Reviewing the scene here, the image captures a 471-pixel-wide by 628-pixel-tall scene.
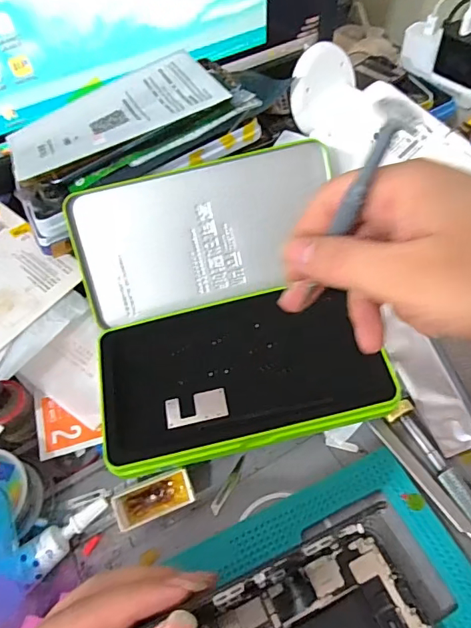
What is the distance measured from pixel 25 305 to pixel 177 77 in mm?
216

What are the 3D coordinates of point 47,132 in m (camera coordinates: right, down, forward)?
(-0.152, -0.147, 0.376)

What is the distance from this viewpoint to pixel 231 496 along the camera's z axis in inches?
11.88

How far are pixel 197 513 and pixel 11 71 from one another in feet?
1.12

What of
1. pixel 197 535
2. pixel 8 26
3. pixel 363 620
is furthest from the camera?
pixel 8 26

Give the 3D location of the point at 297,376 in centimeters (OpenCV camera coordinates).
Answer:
(4.1, 4.1, 31.2)

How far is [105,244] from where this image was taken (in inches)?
13.40

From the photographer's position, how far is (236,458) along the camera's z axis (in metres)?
0.32

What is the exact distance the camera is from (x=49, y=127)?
0.38 meters

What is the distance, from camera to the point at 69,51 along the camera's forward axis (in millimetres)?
353

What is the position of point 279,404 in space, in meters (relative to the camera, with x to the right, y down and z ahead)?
(0.028, 0.059, 0.305)

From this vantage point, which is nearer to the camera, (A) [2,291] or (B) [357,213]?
(B) [357,213]

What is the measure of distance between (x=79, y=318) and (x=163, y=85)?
0.20 meters

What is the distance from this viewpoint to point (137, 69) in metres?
0.39

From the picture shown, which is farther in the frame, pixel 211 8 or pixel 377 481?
pixel 211 8

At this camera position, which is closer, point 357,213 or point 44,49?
point 357,213

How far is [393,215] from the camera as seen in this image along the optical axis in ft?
0.64

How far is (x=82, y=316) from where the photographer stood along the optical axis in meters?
0.35

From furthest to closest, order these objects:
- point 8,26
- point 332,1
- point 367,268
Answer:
1. point 332,1
2. point 8,26
3. point 367,268

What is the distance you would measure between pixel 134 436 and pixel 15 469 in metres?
0.07

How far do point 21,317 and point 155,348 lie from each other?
0.10 metres

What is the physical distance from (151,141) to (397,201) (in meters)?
0.23

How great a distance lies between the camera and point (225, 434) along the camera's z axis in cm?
30.0
